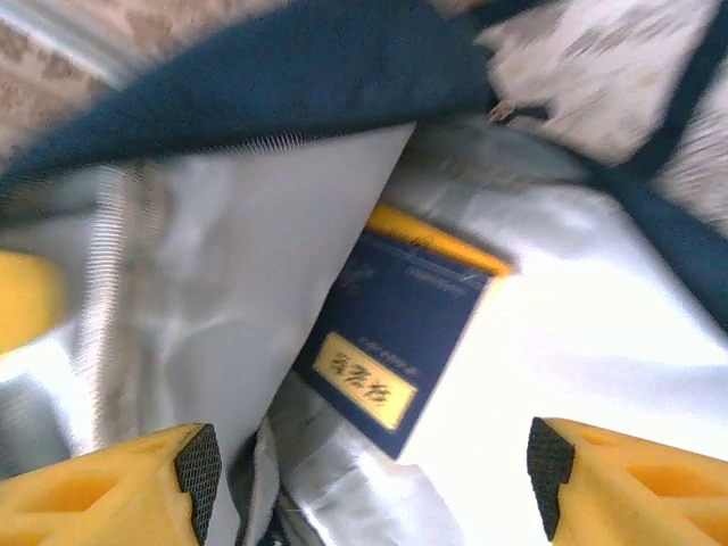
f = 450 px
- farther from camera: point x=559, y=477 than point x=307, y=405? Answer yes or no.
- no
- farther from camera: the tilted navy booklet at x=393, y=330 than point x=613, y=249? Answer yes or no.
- yes
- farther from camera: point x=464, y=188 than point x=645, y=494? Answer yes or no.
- yes
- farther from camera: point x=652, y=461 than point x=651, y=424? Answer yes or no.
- no
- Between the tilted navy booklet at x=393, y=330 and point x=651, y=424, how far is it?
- 15.4 cm
